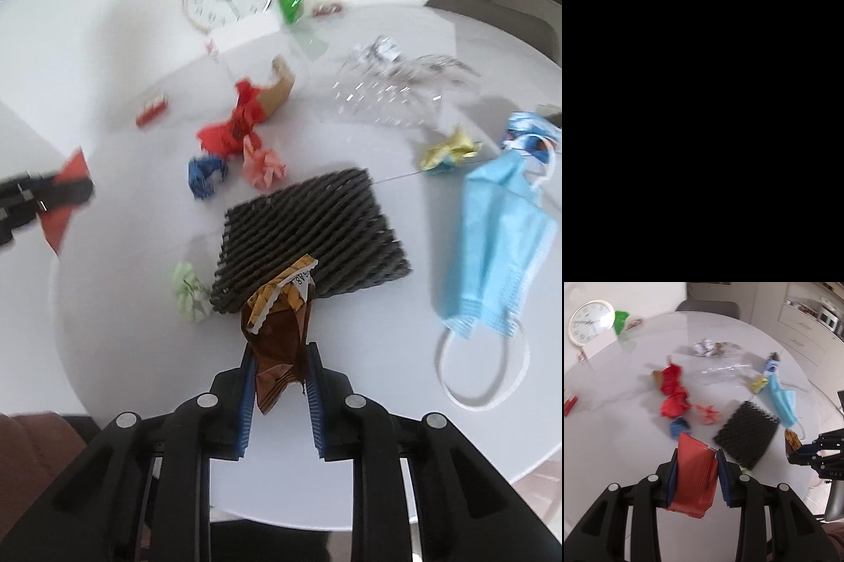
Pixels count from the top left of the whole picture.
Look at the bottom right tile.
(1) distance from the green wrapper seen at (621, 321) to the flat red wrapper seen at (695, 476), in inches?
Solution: Looks like 32.4 inches.
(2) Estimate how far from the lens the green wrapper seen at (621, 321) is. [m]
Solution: 0.456 metres from the camera.
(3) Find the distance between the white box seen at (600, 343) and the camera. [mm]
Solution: 414 millimetres.
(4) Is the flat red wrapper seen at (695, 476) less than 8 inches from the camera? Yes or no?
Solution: yes
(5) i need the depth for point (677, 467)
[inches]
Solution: It's roughly 3.7 inches from the lens.
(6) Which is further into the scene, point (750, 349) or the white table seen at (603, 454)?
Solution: My answer is point (750, 349).
